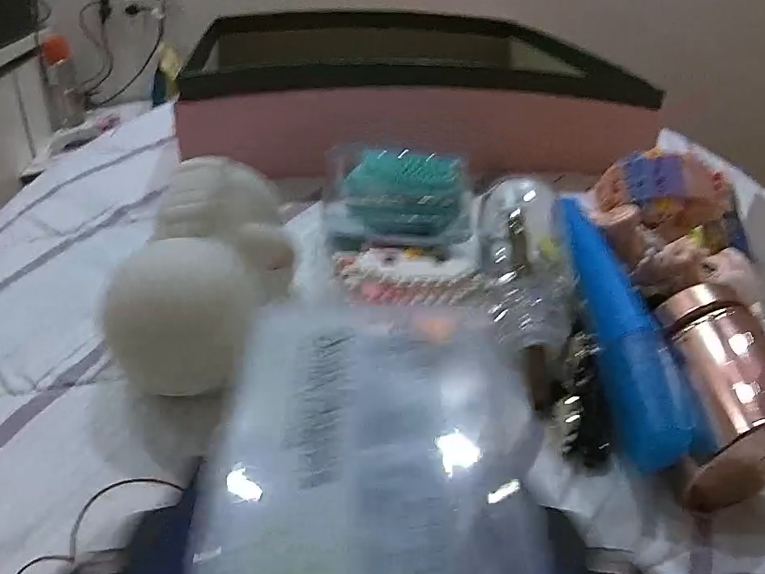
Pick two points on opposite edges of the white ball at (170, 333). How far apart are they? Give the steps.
True span ~ 4.3 cm
Edge pixels: (150, 393), (204, 238)
Span in the image = sqrt((204 - 150)**2 + (393 - 238)**2) = 164 px
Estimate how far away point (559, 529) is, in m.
0.082
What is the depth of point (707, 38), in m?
1.217
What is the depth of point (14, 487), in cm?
10.8
